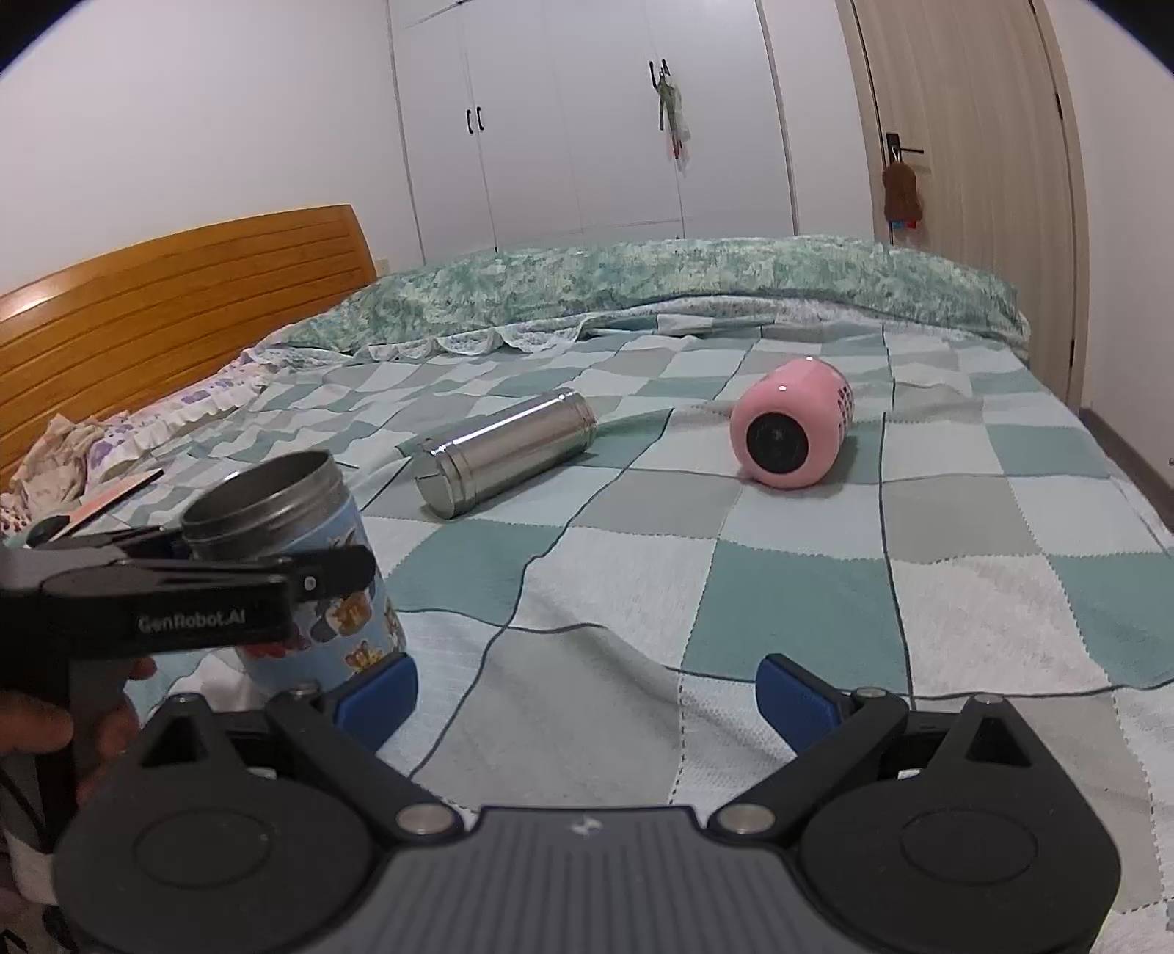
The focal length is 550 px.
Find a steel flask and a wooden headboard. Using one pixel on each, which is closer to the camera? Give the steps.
Steel flask: at (507, 452), depth ≈ 41.3 cm
Wooden headboard: at (147, 309), depth ≈ 110.4 cm
Depths: 41.3 < 110.4
Closer: steel flask
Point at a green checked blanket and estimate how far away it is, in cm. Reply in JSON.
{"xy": [734, 588], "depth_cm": 27.2}
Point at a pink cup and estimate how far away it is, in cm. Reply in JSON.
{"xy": [793, 434], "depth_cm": 34.6}
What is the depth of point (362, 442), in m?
0.604
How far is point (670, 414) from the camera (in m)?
0.493
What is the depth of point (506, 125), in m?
1.845
